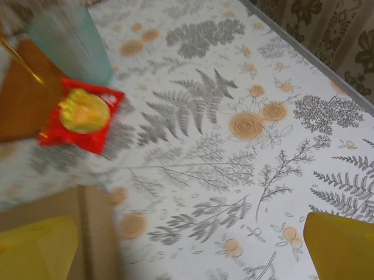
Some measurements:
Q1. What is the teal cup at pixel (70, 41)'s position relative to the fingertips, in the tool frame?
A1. 5.4 inches to the left, 2.6 inches up and 8.6 inches forward

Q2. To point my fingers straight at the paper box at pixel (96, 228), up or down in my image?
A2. down

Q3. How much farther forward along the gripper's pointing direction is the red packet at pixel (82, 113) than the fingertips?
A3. 8.2 inches

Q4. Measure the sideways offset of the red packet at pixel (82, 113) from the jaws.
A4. 5.4 inches to the left

